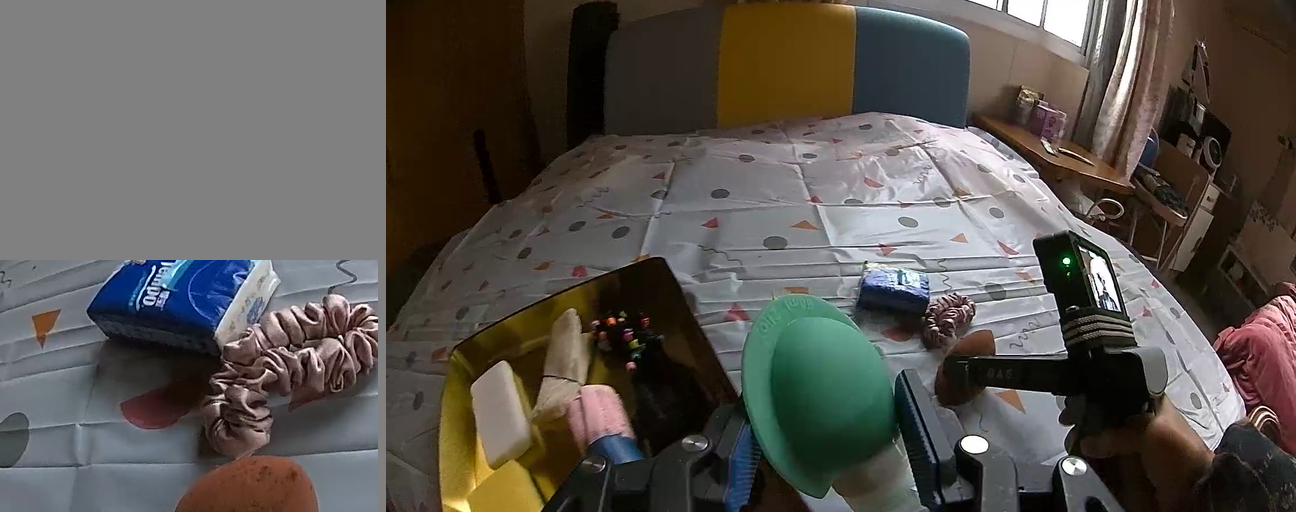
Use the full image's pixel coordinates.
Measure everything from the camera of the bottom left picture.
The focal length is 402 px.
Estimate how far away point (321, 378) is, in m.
0.136
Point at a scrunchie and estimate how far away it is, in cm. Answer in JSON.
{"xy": [293, 364], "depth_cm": 13.5}
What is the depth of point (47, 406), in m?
0.188
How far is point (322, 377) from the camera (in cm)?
13.6
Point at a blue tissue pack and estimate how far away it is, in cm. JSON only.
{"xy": [175, 300], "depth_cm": 15.7}
